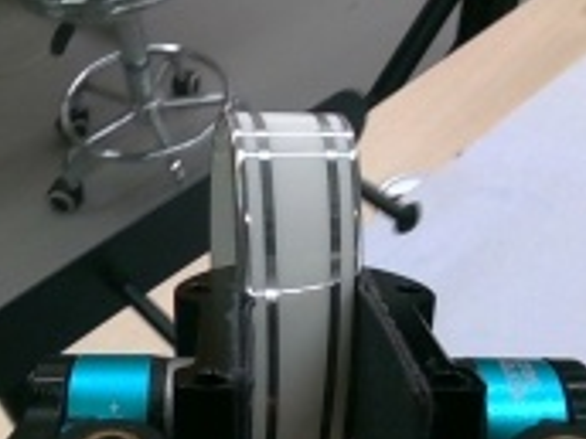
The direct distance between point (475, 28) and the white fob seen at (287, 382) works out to 58.2 in.
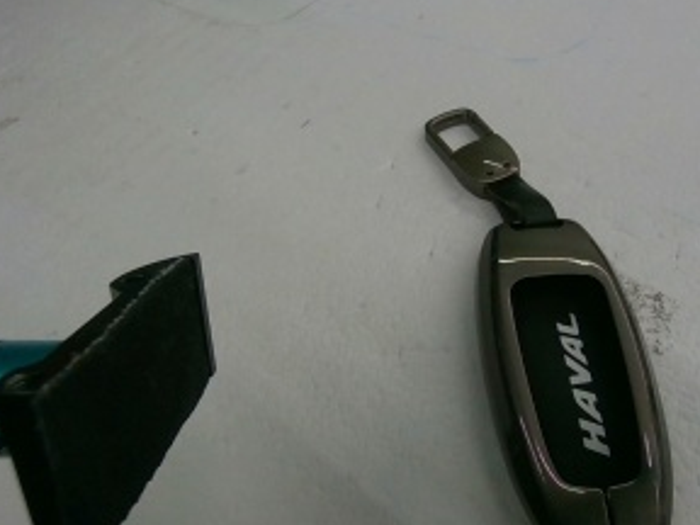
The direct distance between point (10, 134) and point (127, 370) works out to 7.9 in.
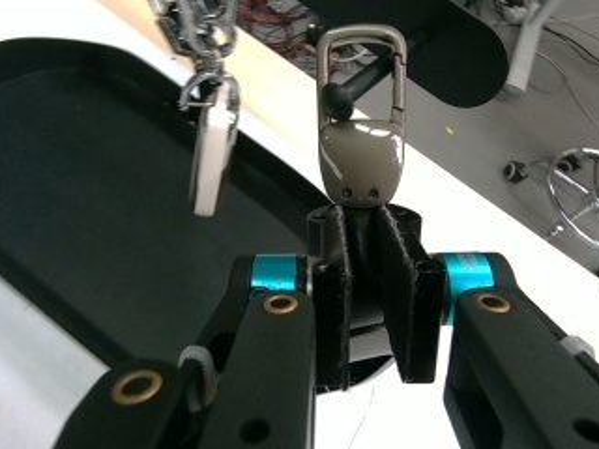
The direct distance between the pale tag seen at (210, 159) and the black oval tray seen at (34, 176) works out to 6.2 in.
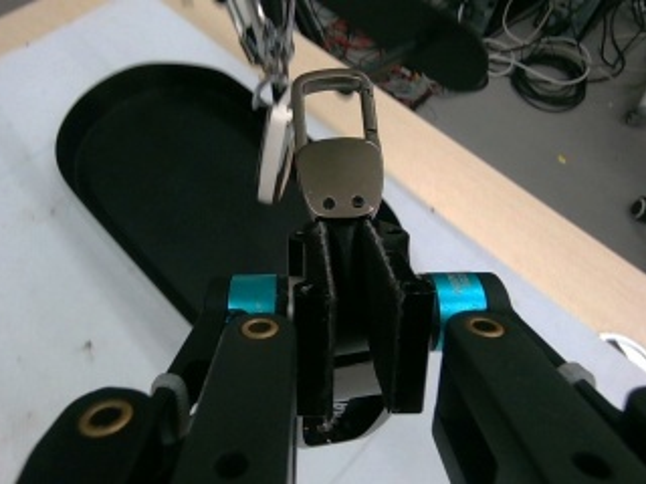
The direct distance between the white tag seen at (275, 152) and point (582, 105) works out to 53.2 in.
